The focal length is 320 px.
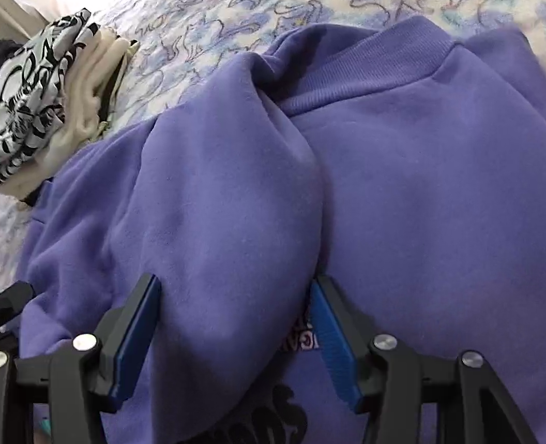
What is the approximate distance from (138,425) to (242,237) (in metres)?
0.109

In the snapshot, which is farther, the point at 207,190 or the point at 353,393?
the point at 207,190

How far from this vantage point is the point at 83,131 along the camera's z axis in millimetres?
362

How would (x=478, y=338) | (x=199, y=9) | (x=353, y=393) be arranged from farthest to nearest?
(x=199, y=9)
(x=478, y=338)
(x=353, y=393)

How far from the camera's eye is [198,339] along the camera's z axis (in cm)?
10.6

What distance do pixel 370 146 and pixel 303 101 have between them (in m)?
0.052

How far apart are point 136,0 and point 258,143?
87.0 cm

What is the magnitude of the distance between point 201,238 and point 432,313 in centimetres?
9.9

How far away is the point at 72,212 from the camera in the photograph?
189mm

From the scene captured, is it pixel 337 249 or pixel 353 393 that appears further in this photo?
pixel 337 249

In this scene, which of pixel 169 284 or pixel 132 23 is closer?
pixel 169 284

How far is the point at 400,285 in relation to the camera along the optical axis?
125mm

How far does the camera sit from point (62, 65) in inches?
13.07

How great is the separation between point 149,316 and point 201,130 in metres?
0.089

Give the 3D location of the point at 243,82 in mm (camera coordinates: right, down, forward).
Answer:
(-13, -65, 137)

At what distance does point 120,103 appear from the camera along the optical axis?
402 millimetres

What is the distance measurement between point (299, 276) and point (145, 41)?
534 millimetres

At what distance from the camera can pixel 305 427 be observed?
0.113m

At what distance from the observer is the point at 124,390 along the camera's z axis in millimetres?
67

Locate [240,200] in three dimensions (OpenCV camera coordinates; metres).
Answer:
(-0.013, -0.009, 0.122)

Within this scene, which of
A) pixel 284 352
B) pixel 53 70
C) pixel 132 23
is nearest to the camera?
pixel 284 352

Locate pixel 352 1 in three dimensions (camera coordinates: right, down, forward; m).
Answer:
(0.084, -0.208, 0.244)

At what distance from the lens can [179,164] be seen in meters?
0.146
